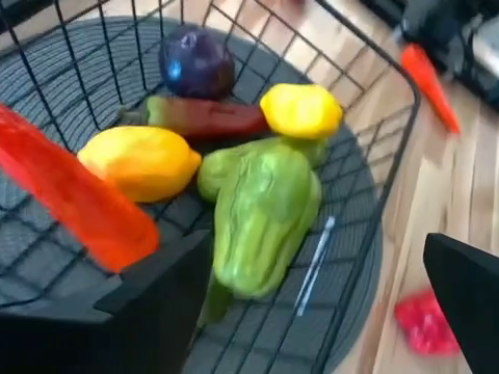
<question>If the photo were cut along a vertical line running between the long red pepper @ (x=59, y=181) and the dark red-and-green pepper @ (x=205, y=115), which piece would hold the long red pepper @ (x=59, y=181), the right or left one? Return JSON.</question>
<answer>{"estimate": "left"}</answer>
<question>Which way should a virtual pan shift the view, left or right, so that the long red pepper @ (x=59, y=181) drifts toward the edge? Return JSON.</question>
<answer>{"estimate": "right"}</answer>
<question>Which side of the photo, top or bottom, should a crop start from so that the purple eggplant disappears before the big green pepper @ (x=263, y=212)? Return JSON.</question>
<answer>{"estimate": "top"}</answer>
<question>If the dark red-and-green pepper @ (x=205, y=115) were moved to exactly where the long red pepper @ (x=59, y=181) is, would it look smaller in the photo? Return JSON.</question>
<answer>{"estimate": "no"}</answer>
